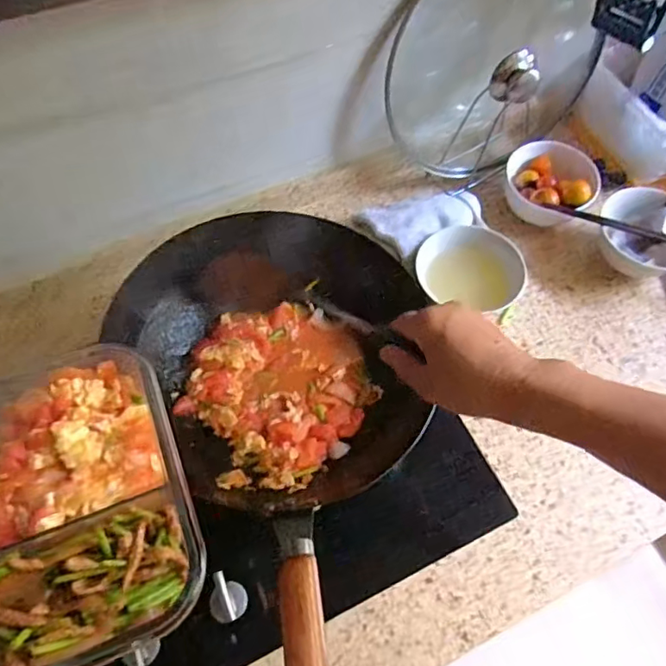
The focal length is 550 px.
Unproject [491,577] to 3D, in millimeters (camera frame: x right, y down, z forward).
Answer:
(166, 256, 571)

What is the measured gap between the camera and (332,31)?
65.9cm

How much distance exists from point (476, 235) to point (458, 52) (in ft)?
0.81

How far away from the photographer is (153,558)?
324 mm

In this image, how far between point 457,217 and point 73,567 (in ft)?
1.97

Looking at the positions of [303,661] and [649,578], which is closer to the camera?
[303,661]

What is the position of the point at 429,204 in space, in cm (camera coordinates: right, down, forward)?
(12.9, -17.2, 73.3)

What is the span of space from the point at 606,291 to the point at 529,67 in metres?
0.31

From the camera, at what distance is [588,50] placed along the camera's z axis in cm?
73.0

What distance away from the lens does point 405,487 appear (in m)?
0.64

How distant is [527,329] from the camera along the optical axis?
0.71 metres

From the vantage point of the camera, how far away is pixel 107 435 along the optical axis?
1.193 ft

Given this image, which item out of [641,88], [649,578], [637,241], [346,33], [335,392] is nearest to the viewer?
[335,392]

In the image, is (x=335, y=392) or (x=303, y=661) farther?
(x=335, y=392)

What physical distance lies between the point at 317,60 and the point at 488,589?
641mm

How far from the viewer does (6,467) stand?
34.9 centimetres

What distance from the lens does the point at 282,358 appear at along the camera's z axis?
23.87 inches

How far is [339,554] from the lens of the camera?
622mm

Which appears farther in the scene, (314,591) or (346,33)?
(346,33)

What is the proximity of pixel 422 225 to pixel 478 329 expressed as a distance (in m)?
0.37

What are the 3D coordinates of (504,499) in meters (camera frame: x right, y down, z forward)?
(0.191, 0.185, 0.608)

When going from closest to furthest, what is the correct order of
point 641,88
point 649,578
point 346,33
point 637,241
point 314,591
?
1. point 314,591
2. point 346,33
3. point 637,241
4. point 641,88
5. point 649,578
